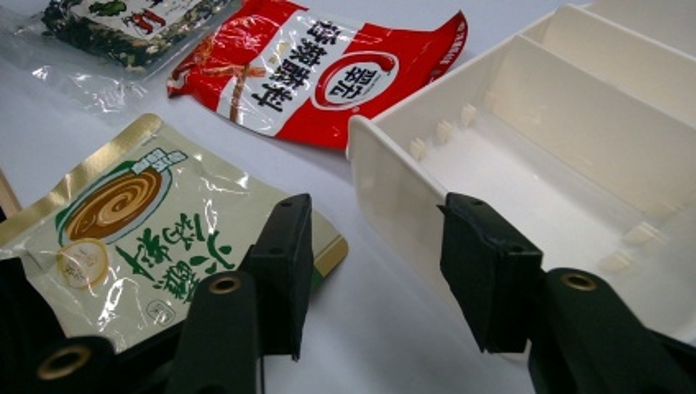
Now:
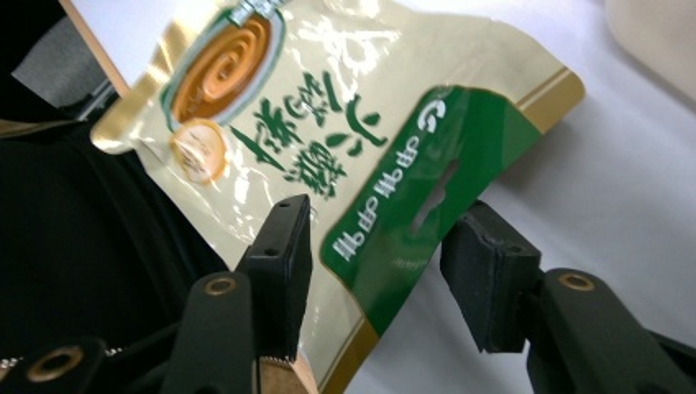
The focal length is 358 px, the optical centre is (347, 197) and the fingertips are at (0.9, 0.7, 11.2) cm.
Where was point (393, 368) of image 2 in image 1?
out of view
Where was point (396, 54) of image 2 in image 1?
[247, 209]
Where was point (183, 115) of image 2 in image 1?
[74, 234]
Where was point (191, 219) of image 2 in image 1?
[60, 318]
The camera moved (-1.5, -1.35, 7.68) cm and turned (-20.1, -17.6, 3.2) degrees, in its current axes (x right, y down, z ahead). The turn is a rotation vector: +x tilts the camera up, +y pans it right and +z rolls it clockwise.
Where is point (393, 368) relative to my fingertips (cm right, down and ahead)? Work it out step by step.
In image 1: out of view, so can't triangulate
Depth ≈ 12.2 cm
Right of the camera = (x − centre x) × depth ÷ focal length = (393 − 347) × 12.2 ÷ 358 = 1.6 cm
Down from the camera = (y − centre y) × depth ÷ focal length = (368 − 197) × 12.2 ÷ 358 = 5.8 cm
Offset = (right, down, depth) − fingertips = (1.6, 5.8, 12.2) − (0.9, 0.7, 11.2) = (0.7, 5.1, 1.0) cm
Would closing now pinch that exact spot? no
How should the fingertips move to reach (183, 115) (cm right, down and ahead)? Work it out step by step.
In image 1: (74, 234)
Lens distortion: small
Corrected for the turn = (74, 234) rotated by (20.1, 17.6, -3.2) degrees = (215, 120)
Shift in x = 215 − 183 = 32 px
Pixels from centre = 215 − 347 = -132 px
Depth = (focal length × move right − pixels from centre × move ahead) ÷ shift = (358 × (-1.5) − (-132) × 7.68) ÷ 32 = (-537 − (-1013.76)) ÷ 32 = 476.76 ÷ 32 = 14.9 cm
Right of the camera = (x − centre x) × depth ÷ focal length = (183 − 347) × 14.9 ÷ 358 = -6.8 cm
Down from the camera = (y − centre y) × depth ÷ focal length = (115 − 197) × 14.9 ÷ 358 = -3.4 cm
Offset = (right, down, depth) − fingertips = (-6.8, -3.4, 14.9) − (0.9, 0.7, 11.2) = (-7.7, -4.1, 3.7) cm
Would closing now pinch that exact spot? no
